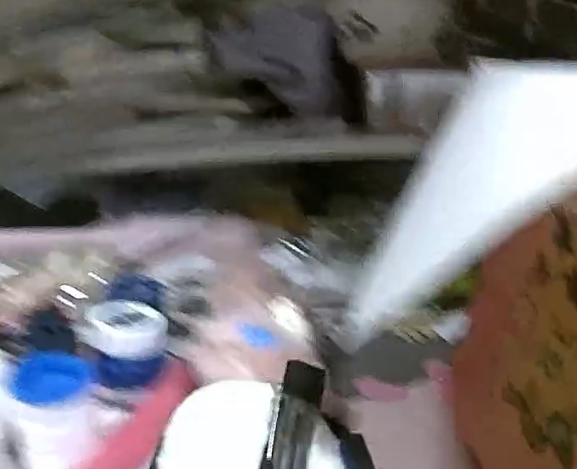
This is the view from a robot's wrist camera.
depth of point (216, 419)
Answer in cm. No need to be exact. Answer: 10 cm
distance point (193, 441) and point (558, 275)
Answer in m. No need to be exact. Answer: 0.12 m
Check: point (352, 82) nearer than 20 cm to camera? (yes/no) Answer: no
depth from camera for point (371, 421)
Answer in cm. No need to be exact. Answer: 19 cm
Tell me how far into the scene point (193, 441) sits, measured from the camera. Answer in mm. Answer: 93 mm
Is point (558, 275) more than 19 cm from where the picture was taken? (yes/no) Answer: no
